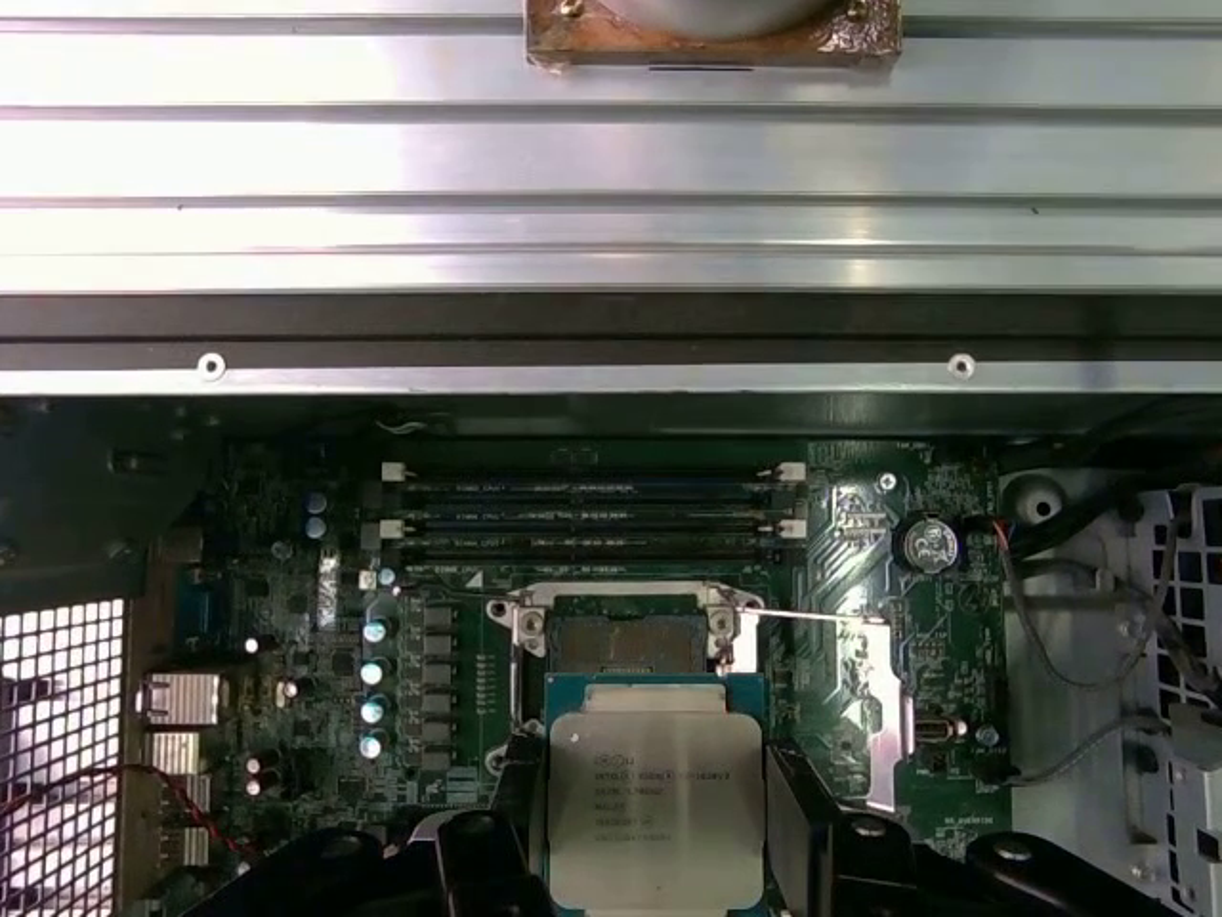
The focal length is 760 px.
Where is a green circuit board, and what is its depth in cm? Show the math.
Pixel: (413, 533)
Edges: (178, 640), (1001, 645)
Size in the image = √((1001 − 178)² + (645 − 640)²) = 823 px
Actual size ≈ 30.3 cm
Depth = focal length × actual size ÷ size in the image = 760 × 30.3 ÷ 823 = 28.0 cm
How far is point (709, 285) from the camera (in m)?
0.309
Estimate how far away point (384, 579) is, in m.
0.273
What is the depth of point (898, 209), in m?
0.315
